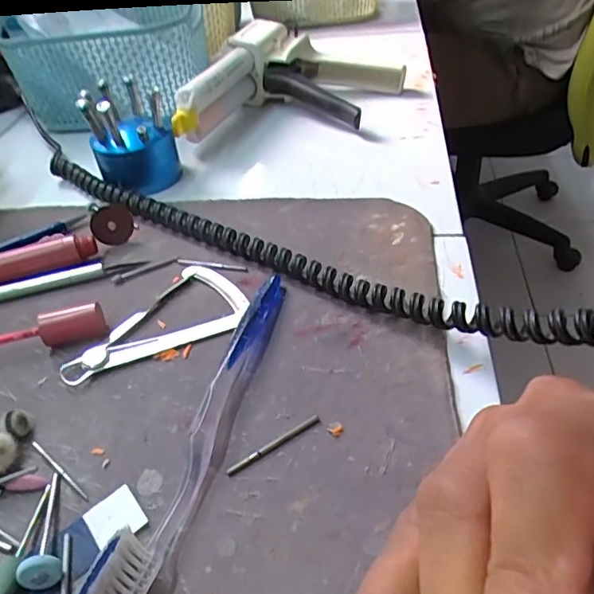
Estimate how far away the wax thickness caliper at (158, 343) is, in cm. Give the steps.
Opposite edges: (59, 369), (249, 301)
True size ≈ 10.7 cm
Size in pixels = sqrt((249 - 59)^2 + (369 - 301)^2) = 202 px
Focal length ≈ 550 px
Distance from the camera = focal length * true size / size in pixels = 550 * 10.7 / 202 = 29.1 cm
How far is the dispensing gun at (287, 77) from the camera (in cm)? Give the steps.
Opposite edges: (176, 92), (406, 73)
True size ≈ 19.6 cm
Size in pixels = sqrt((406 - 176)^2 + (92 - 73)^2) = 231 px
Distance from the camera = focal length * true size / size in pixels = 550 * 19.6 / 231 = 46.7 cm
